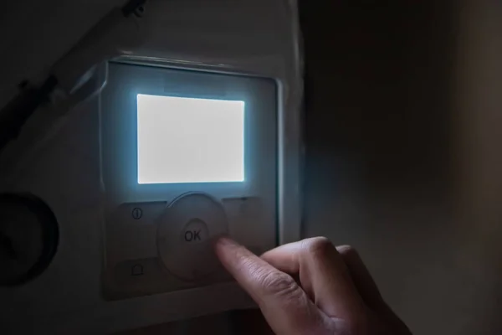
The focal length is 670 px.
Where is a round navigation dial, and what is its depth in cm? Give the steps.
Location: (191, 235)
Endpoints: (181, 278), (199, 193)
Span in pixels = √((199 − 181)² + (278 − 193)²) = 87 px
Real span ≈ 4.5 cm
Distance from the camera = focal length × real span / span in pixels = 670 × 4.5 / 87 = 34.7 cm
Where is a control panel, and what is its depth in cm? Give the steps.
Location: (183, 175)
Endpoints: (155, 292), (208, 73)
Span in pixels = √((208 − 155)² + (292 − 73)²) = 225 px
Real span ≈ 11.8 cm
Distance from the camera = focal length × real span / span in pixels = 670 × 11.8 / 225 = 35.1 cm
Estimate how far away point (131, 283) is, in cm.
34.1
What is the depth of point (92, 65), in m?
0.318
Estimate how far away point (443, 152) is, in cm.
45.0
